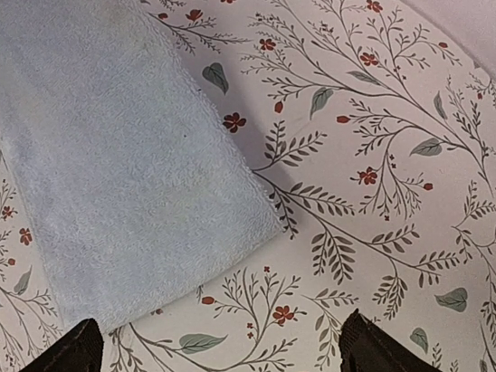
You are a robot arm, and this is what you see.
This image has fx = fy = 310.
Which way should I jog the tool to line it up with the towel at pixel 145,201, left or right? Use a full sentence.

With the gripper as reference, the towel at pixel 145,201 sits to the left.

